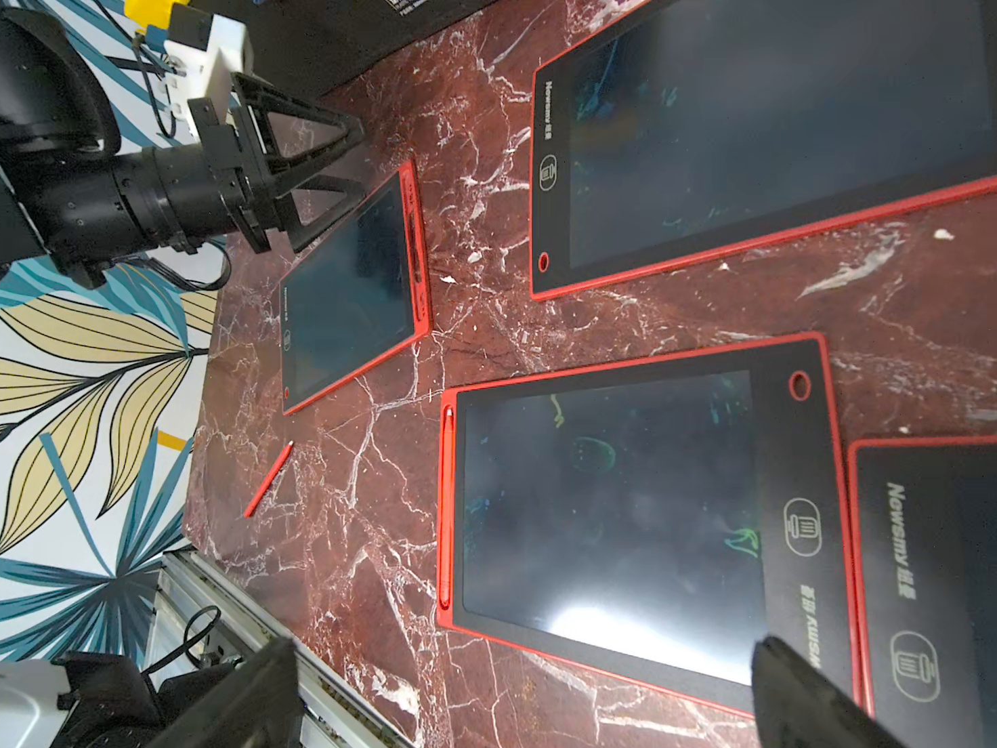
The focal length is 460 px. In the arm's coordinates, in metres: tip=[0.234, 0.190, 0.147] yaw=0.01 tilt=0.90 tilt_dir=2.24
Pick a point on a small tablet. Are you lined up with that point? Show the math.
Small tablet: pixel (642, 520)
Spot straight below the gripper: (709, 579)
Offset right in the picture ≈ -0.029 m
Offset up in the picture ≈ 0.022 m
Picture right, in the arm's axes = (cos(yaw), sin(yaw)) = (cos(0.01), sin(0.01)) = (1.000, 0.010)
Picture up, in the arm's axes = (-sin(yaw), cos(yaw)) = (-0.010, 1.000)
Move = offset right · picture right + offset up · picture up = -0.029 · (1.000, 0.010) + 0.022 · (-0.010, 1.000) = (-0.029, 0.022) m
Target = tip + move = (0.234, 0.190) + (-0.029, 0.022) = (0.205, 0.212) m
Length of the move = √((-0.029)² + 0.022²) = 0.036 m
Lined up (within 0.02 m)? 0.036 ≥ 0.02, so no
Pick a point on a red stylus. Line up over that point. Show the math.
Red stylus: pixel (285, 452)
Spot straight below the gripper: (709, 579)
Offset right in the picture ≈ -0.396 m
Offset up in the picture ≈ 0.071 m
Picture right, in the arm's axes = (cos(yaw), sin(yaw)) = (cos(0.01), sin(0.01)) = (1.000, 0.010)
Picture up, in the arm's axes = (-sin(yaw), cos(yaw)) = (-0.010, 1.000)
Move = offset right · picture right + offset up · picture up = -0.396 · (1.000, 0.010) + 0.071 · (-0.010, 1.000) = (-0.397, 0.067) m
Target = tip + move = (0.234, 0.190) + (-0.397, 0.067) = (-0.163, 0.257) m
Length of the move = √((-0.397)² + 0.067²) = 0.403 m
Lined up to begin with (within 0.02 m)? 0.403 ≥ 0.02, so no
